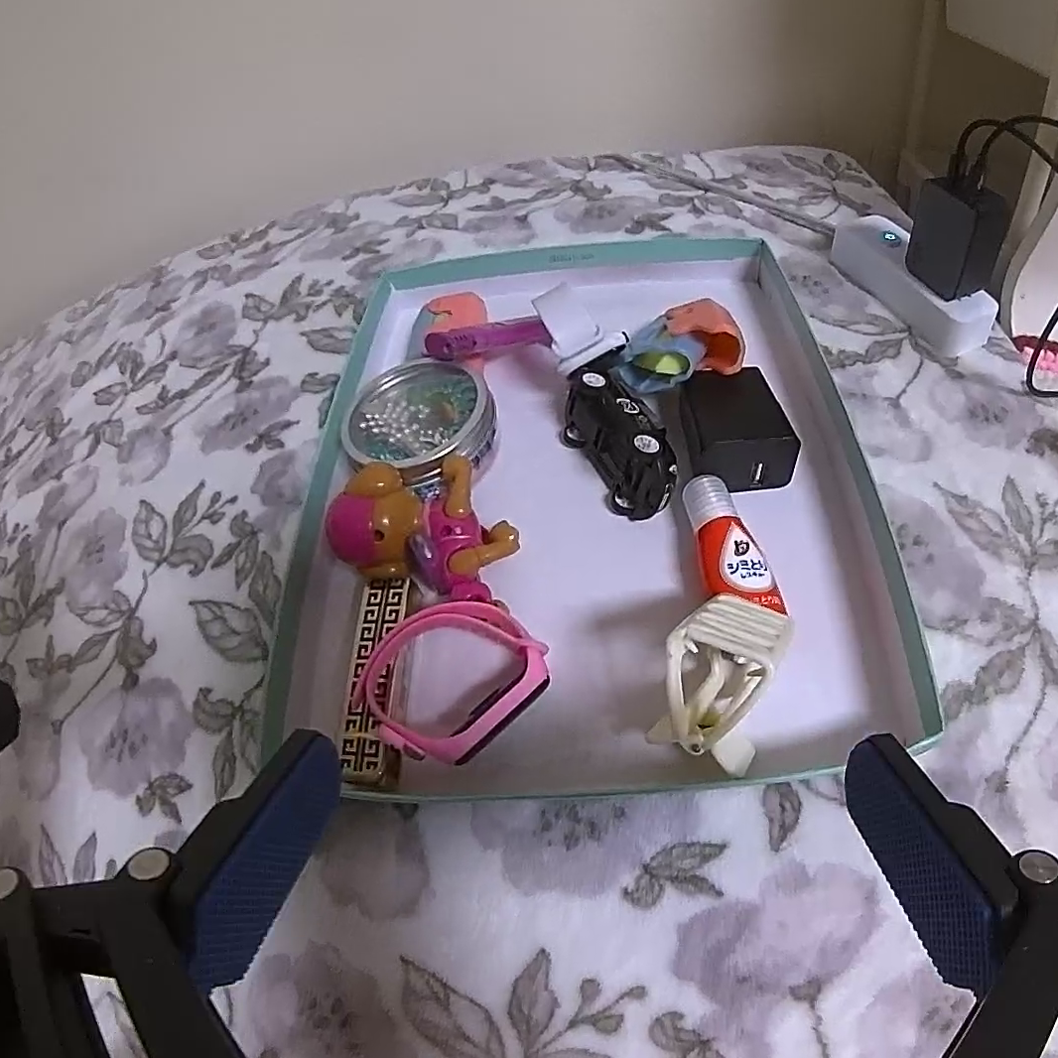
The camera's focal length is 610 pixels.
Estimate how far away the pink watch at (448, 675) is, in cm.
20.7
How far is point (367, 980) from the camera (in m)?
0.166
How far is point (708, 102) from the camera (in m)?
0.446
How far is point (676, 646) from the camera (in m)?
0.169
